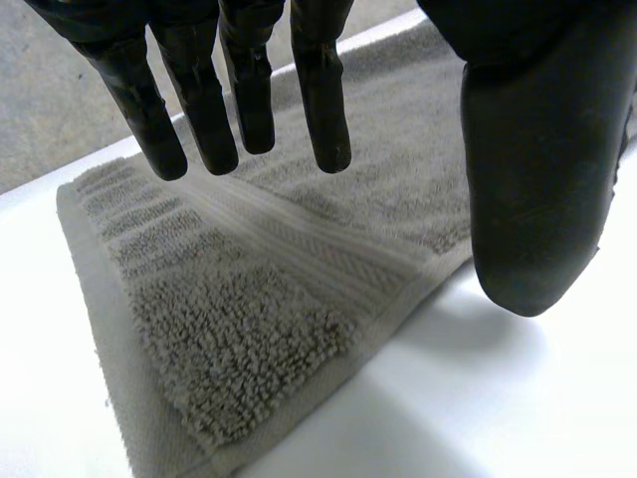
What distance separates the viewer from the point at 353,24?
0.768 meters

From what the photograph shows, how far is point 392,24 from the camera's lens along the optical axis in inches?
30.19

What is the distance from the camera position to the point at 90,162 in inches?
22.00

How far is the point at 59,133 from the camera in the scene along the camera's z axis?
566mm

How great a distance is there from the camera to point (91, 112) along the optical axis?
57.8cm

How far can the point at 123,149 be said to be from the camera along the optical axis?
1.863 feet

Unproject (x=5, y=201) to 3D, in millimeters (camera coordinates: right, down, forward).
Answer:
(-417, -54, 514)

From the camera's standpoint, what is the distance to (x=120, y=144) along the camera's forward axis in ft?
1.934

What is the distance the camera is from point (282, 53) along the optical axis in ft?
2.322

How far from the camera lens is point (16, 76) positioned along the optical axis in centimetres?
52.2
